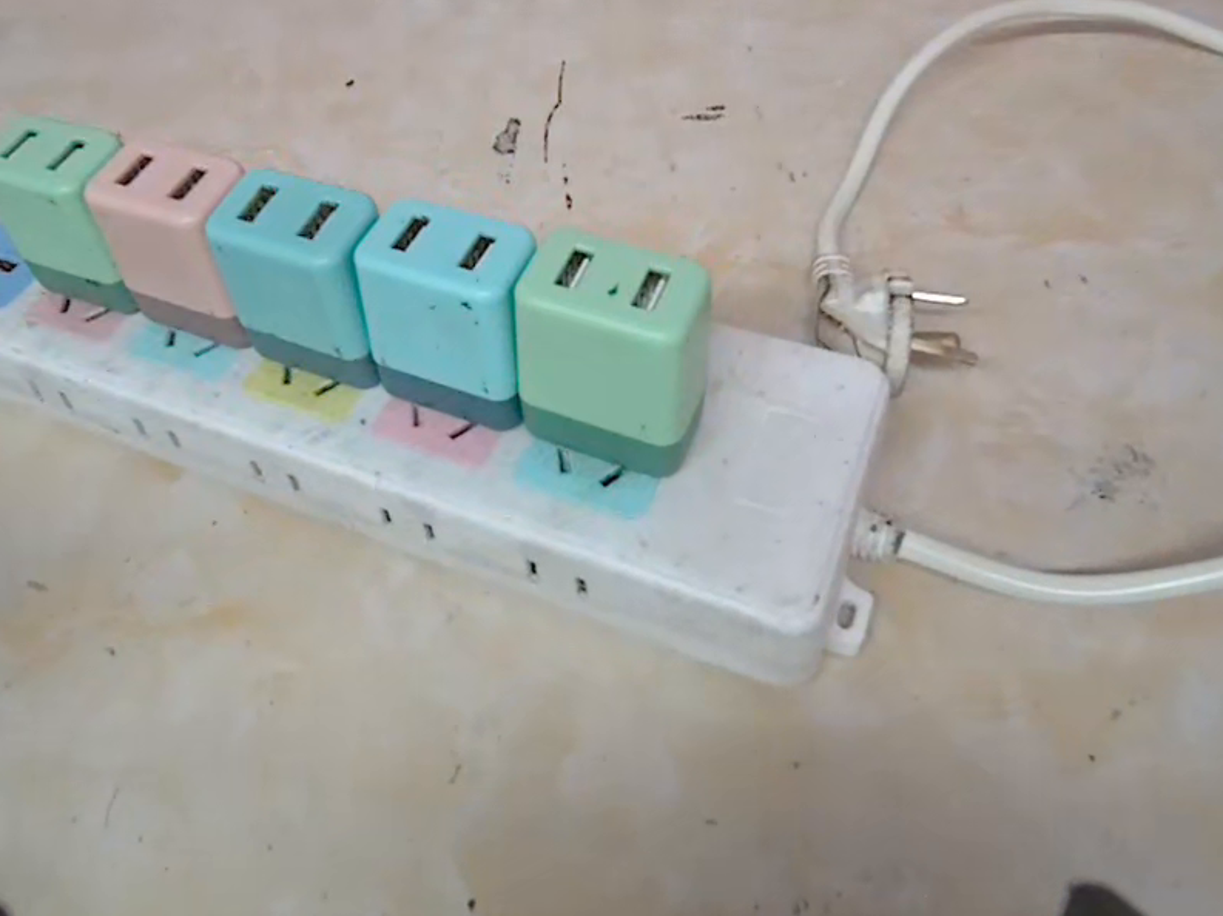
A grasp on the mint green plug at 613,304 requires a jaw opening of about 0.043 metres.
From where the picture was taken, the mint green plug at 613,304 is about 0.223 metres away.
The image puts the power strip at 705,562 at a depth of 0.234 metres.
